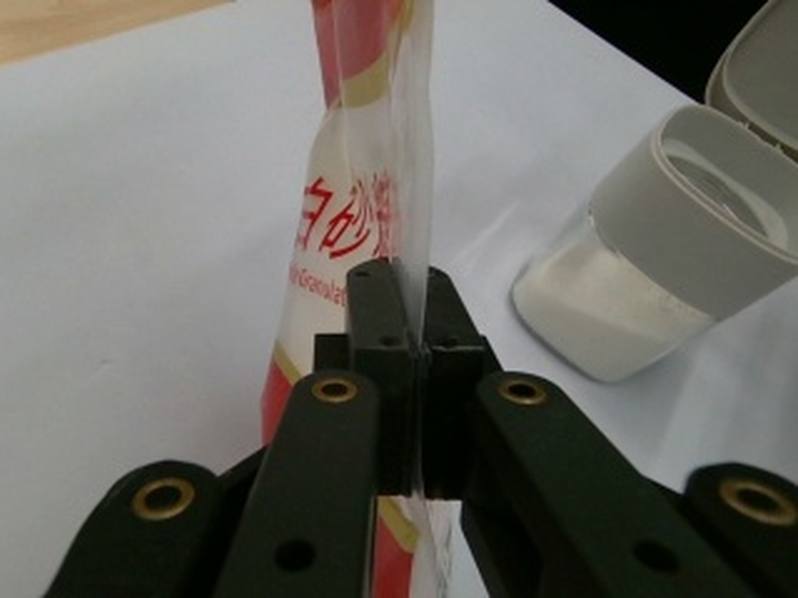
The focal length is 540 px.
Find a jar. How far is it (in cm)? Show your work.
Pixel: (672, 250)
Endpoints: (602, 184), (732, 314)
Span in pixels = sqrt((732 - 602)**2 + (314 - 184)**2) = 184 px
Physical span ~ 7.0 cm
Distance from the camera = focal length * physical span / span in pixels = 540 * 7.0 / 184 = 20.5 cm
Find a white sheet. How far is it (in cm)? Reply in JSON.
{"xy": [61, 272], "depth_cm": 21.5}
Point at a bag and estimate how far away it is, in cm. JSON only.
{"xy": [360, 188], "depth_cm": 14.2}
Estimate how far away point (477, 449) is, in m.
0.079
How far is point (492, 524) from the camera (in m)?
0.076
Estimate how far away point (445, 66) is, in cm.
38.7
